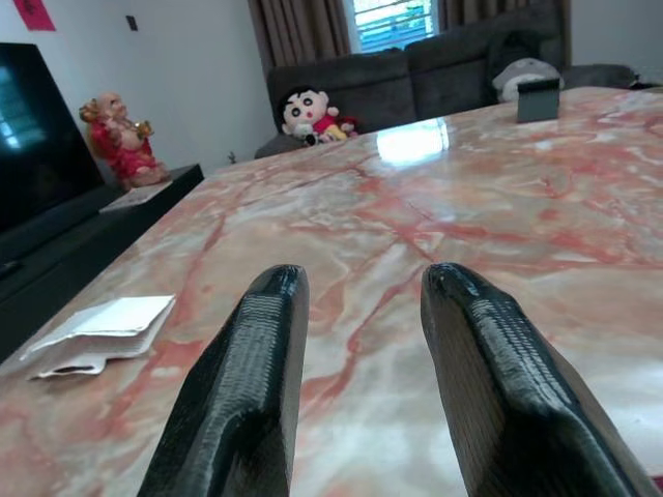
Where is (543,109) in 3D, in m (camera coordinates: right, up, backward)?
(0.366, 0.238, -0.732)

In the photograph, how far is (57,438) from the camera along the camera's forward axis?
0.908 feet

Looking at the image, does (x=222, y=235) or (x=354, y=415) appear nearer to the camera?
(x=354, y=415)

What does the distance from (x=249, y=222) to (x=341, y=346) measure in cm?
33.7

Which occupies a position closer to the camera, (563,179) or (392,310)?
(392,310)

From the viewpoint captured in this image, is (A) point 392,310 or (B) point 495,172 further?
(B) point 495,172

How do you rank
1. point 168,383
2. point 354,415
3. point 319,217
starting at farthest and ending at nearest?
1. point 319,217
2. point 168,383
3. point 354,415

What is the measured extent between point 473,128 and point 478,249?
1.561 feet

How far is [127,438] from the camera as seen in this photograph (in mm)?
261

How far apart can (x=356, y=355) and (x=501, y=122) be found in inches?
25.28

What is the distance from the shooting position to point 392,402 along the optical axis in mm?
241

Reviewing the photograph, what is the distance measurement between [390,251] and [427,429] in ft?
0.682

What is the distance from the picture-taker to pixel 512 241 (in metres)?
0.371

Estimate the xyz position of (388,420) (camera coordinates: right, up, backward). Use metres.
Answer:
(0.030, -0.097, -0.230)

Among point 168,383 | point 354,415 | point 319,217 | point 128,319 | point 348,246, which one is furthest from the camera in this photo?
point 319,217

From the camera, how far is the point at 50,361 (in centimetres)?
34.8

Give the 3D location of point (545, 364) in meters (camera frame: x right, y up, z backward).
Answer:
(0.030, -0.017, -0.060)

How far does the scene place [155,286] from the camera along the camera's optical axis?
466mm

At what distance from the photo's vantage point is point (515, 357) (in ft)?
0.201

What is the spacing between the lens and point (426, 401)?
235mm

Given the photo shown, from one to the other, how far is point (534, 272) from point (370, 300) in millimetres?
129

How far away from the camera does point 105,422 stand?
27.9 cm

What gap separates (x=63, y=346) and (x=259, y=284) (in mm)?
349
